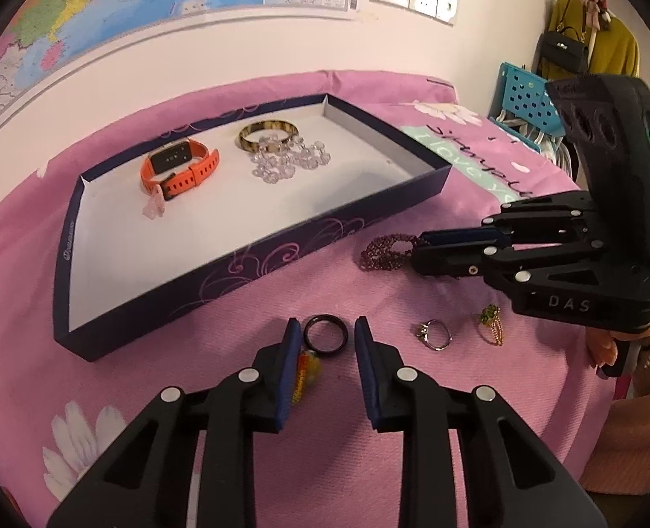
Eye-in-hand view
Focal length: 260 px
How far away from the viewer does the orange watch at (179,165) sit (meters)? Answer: 0.209 meters
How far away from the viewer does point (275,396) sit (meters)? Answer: 0.073 meters
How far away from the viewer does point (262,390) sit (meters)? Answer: 0.075 meters
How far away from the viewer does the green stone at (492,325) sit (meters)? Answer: 0.131 meters
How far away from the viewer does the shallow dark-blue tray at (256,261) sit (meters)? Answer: 0.132 meters
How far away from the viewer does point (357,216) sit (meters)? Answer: 0.158 meters
